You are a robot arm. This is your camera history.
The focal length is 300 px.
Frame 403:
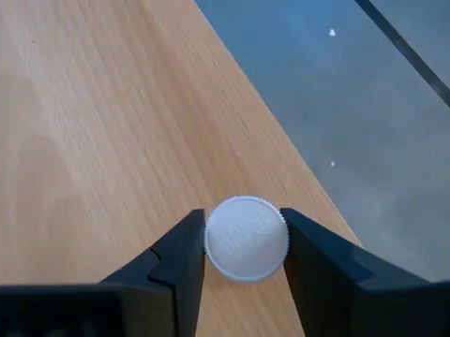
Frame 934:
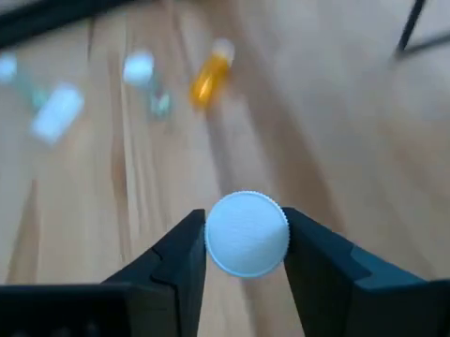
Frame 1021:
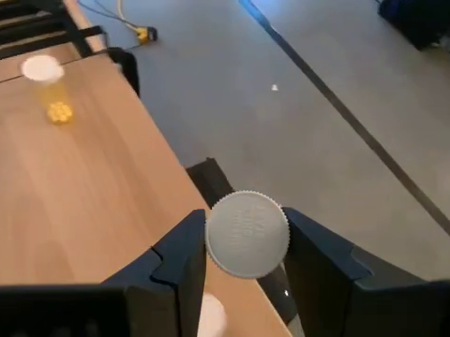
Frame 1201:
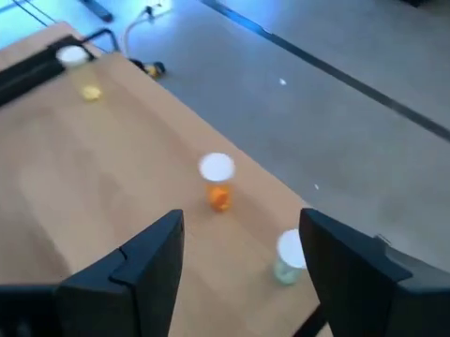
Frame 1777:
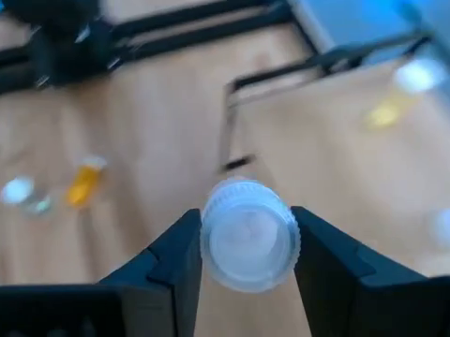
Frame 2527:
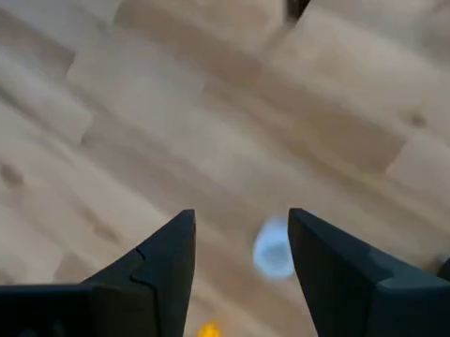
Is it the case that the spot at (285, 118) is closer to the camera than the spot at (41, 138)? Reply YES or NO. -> YES
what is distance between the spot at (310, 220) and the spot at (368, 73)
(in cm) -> The distance is about 20.8 cm.
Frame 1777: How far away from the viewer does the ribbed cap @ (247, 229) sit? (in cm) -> Roughly 9.4 cm from the viewpoint.
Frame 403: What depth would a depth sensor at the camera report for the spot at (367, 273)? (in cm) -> Its depth is about 6.2 cm.
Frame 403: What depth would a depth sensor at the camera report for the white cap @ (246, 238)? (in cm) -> Roughly 9.3 cm from the viewpoint.
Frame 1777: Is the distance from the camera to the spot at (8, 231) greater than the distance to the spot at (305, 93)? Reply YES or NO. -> YES
